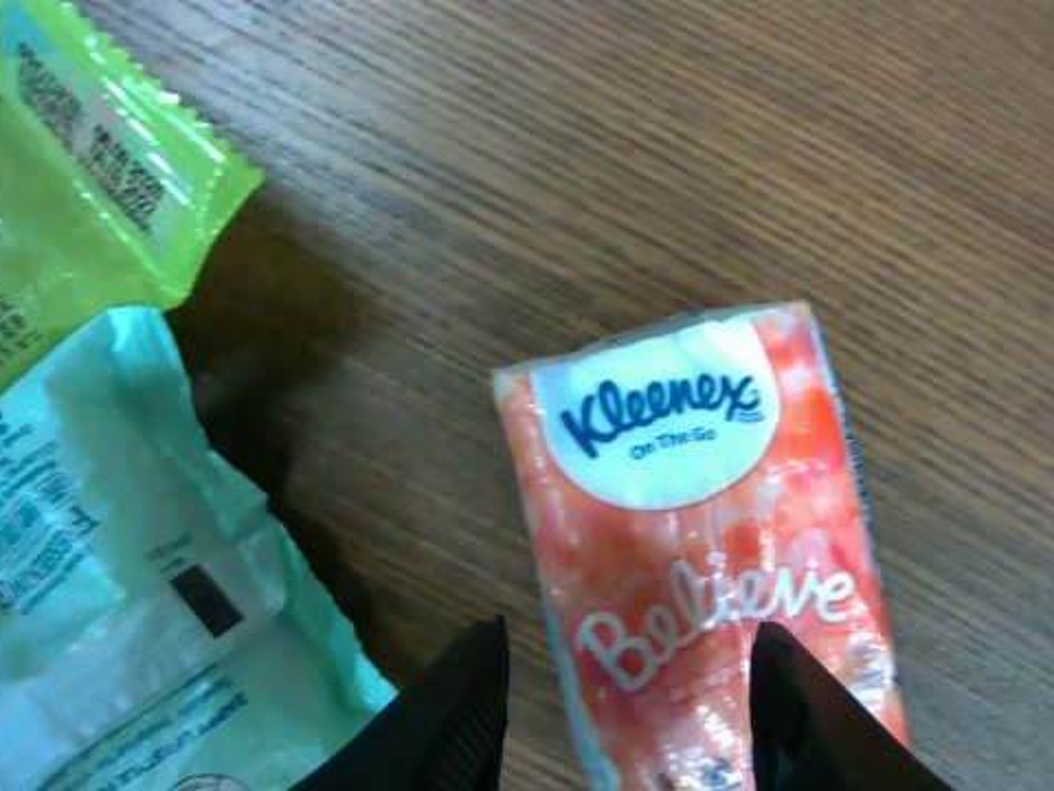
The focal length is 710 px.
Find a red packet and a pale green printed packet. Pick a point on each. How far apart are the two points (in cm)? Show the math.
Red packet: pixel (690, 475), depth ≈ 10.5 cm
Pale green printed packet: pixel (148, 660), depth ≈ 9.5 cm
Difference across the image ≈ 7.8 cm
Depth difference = 10.5 - 9.5 = 1.0 cm
Distance = √(difference across the image² + depth difference²) = √(7.8² + 1.0²) = 7.9 cm
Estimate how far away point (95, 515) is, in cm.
9.6
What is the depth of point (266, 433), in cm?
13.1
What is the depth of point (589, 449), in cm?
10.4
